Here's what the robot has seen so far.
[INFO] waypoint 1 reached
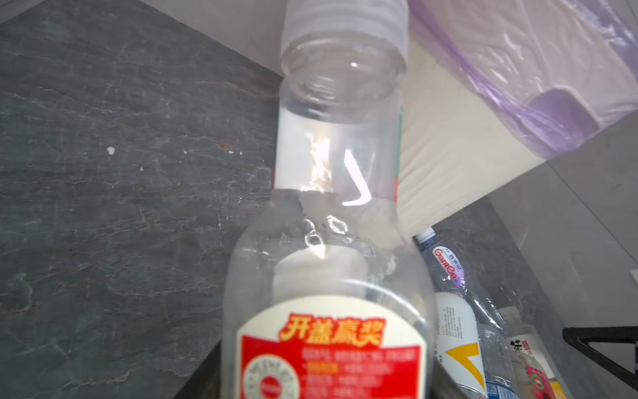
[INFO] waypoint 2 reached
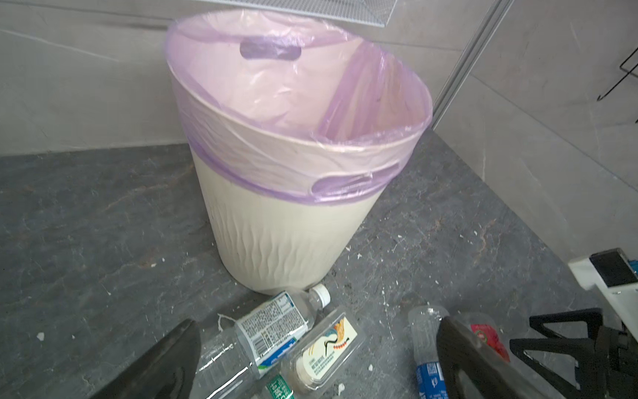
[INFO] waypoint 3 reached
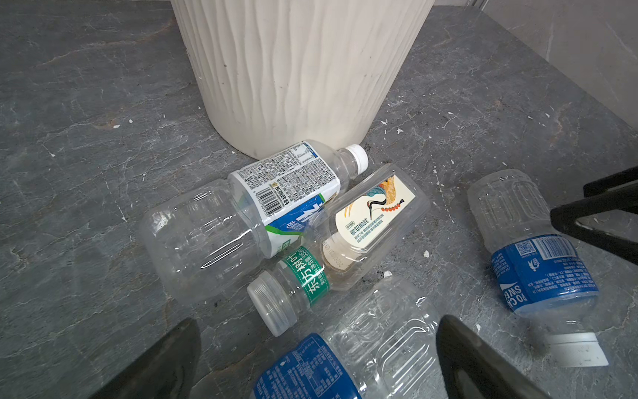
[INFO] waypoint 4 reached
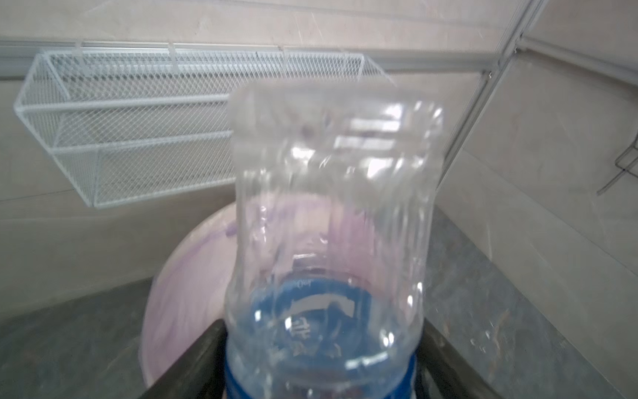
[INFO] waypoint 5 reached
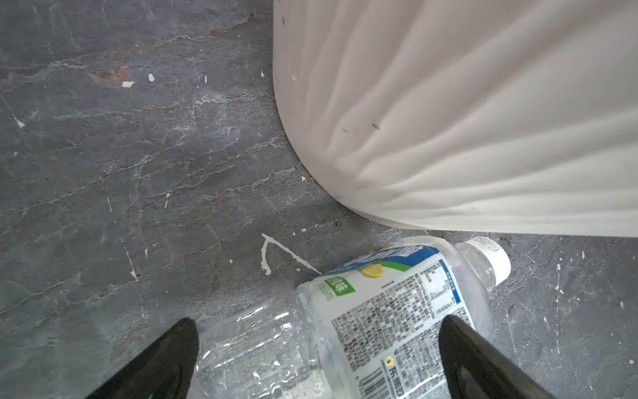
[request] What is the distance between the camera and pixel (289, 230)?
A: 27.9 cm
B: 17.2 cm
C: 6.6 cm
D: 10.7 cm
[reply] B
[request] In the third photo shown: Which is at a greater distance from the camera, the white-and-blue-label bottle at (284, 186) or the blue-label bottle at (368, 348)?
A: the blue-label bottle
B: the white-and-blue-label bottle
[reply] B
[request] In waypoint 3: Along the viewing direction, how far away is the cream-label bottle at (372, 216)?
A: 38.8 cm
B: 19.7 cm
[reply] B
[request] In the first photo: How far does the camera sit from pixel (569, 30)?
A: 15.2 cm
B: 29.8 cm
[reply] A
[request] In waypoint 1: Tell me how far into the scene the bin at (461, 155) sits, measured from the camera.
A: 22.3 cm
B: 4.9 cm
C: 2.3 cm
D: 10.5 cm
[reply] A
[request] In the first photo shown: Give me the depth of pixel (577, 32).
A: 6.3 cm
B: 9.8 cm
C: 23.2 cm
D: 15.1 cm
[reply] D
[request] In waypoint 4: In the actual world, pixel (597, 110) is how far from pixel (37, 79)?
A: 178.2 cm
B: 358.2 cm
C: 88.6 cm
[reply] C
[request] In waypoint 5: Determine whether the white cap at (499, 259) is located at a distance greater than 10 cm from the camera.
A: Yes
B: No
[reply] A
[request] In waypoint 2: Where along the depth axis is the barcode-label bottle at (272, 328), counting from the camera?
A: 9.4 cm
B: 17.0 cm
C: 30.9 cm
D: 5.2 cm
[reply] C
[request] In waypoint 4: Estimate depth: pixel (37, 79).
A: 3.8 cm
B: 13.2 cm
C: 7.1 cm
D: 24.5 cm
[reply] D
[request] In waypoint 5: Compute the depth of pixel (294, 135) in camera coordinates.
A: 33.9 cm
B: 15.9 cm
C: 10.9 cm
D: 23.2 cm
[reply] B
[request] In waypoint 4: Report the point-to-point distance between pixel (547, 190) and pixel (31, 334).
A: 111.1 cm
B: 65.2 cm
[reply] A
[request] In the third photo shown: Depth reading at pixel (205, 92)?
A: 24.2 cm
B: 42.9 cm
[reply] A
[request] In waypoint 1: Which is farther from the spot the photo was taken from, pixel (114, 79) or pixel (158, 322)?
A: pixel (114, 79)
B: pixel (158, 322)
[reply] A
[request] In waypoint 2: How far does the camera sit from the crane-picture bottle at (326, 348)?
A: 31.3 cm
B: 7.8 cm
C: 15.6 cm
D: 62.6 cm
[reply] A
